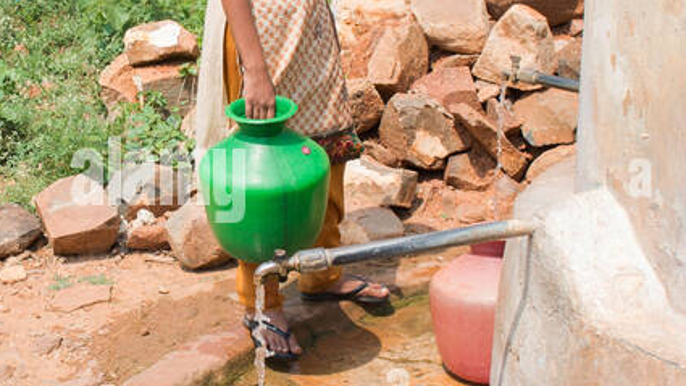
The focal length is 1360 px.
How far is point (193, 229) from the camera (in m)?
5.20
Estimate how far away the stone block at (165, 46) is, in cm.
728.1
